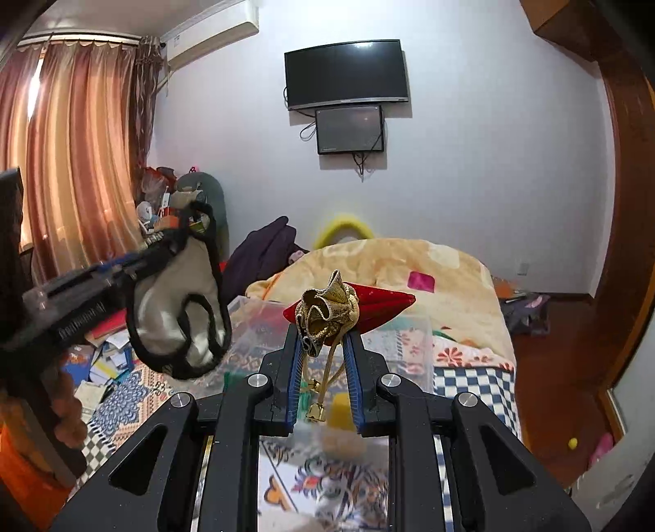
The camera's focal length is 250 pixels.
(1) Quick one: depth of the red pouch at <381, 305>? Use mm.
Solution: 129
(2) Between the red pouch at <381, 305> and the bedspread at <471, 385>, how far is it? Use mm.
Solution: 224
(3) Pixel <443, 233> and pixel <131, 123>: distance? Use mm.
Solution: 2535
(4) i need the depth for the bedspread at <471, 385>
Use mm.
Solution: 243
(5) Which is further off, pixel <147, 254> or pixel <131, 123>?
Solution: pixel <131, 123>
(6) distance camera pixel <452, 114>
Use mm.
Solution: 1137
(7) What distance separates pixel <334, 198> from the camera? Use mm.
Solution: 1566
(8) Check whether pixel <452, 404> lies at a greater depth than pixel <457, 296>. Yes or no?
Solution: no
